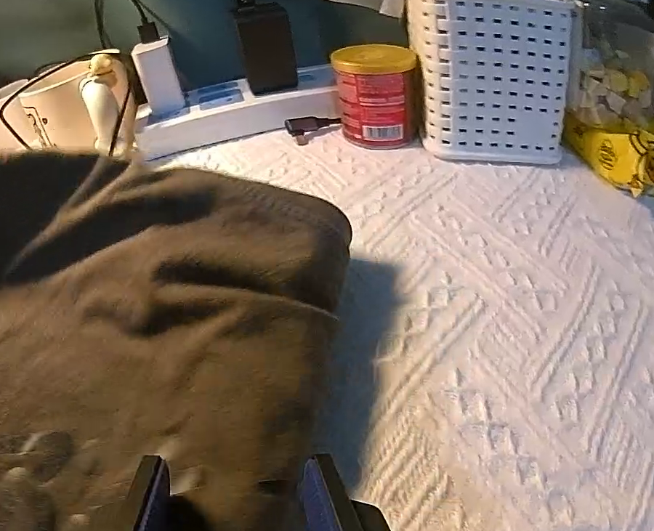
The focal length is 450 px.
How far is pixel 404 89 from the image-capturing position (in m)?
0.28

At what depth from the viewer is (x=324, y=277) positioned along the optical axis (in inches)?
7.21

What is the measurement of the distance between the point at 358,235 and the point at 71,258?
0.465 feet

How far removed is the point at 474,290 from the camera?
0.661 ft

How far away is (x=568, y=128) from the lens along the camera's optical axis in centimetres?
28.4

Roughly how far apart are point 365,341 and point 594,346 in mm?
106

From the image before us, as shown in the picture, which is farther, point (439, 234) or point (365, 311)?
point (439, 234)

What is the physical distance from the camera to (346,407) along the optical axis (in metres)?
0.16

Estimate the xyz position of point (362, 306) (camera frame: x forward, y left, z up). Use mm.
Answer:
(199, -16, -18)

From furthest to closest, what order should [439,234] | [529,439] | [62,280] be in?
[439,234], [62,280], [529,439]

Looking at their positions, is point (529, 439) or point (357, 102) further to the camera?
point (357, 102)

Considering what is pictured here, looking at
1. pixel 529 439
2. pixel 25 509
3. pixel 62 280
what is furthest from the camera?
pixel 62 280

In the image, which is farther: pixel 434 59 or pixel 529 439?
pixel 434 59

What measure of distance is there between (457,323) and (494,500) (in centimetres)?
7.8

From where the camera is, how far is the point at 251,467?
12.5 centimetres

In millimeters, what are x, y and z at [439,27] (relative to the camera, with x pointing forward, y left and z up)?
(230, -71, 139)

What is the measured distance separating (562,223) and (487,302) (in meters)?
0.09

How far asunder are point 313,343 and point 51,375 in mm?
103

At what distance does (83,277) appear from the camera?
6.82 inches

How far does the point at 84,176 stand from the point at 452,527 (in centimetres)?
21.5

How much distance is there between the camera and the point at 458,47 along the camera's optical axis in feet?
0.78

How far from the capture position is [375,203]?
0.840ft

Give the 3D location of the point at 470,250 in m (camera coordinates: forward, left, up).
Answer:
(0.222, -0.073, 0.009)
